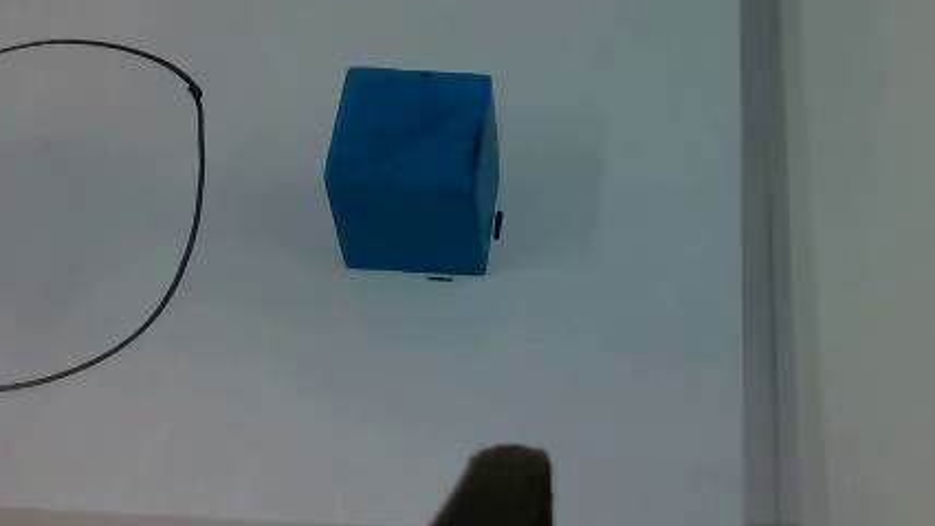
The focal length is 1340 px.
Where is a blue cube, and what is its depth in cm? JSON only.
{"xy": [414, 168], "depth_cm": 42.7}
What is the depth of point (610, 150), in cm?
49.9
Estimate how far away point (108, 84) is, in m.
0.519
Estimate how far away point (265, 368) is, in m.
0.438
